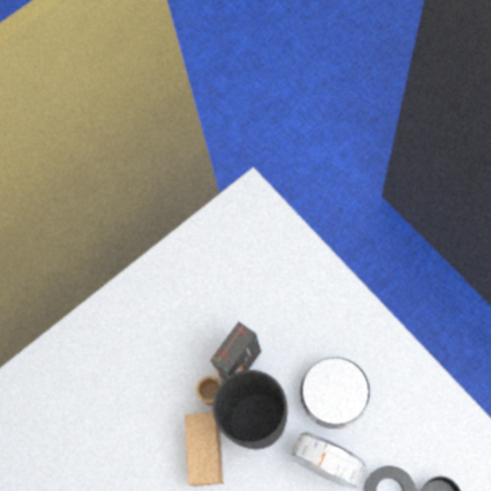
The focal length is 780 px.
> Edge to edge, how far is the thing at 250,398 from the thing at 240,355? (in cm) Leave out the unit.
0.8
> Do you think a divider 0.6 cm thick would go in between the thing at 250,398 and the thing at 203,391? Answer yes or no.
Yes
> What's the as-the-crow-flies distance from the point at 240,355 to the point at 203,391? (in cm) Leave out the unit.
11.4
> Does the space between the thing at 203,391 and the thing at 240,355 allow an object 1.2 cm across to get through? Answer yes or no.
No
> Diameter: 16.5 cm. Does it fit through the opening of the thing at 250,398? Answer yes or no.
No
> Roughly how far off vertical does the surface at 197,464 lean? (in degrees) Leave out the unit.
90
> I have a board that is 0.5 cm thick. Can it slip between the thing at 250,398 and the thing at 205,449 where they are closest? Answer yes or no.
Yes
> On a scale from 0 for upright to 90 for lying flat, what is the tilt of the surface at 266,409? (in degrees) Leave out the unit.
90
